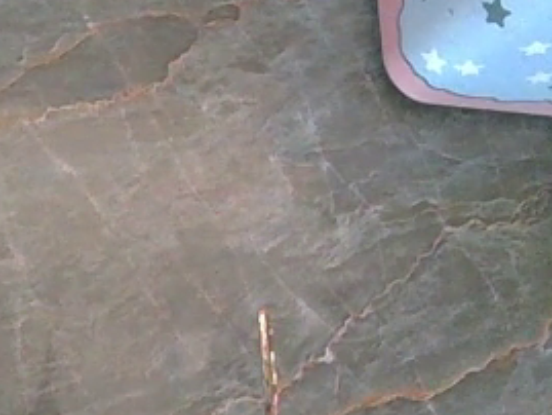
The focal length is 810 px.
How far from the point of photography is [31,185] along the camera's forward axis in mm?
174

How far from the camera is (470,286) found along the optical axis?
217 millimetres

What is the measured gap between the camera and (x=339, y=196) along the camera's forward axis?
0.205 metres

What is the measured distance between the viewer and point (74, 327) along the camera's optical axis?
173mm

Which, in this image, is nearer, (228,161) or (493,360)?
(228,161)

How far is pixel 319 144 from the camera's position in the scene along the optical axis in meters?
0.205

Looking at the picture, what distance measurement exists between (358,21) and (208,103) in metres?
0.050

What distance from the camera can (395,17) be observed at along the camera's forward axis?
0.203 metres

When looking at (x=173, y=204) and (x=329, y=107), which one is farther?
(x=329, y=107)

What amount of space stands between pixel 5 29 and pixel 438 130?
0.113 metres

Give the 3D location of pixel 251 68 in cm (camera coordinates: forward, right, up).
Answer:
(20.1, -0.6, 3.4)

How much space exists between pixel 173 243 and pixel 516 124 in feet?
0.357

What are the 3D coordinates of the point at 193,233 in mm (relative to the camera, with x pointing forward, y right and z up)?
(187, -19, -6)

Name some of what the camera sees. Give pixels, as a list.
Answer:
- key (271, 409)

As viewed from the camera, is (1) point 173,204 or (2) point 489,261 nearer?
(1) point 173,204

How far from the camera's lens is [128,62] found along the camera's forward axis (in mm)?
188

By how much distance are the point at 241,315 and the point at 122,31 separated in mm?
71

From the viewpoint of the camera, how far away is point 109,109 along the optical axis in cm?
18.4
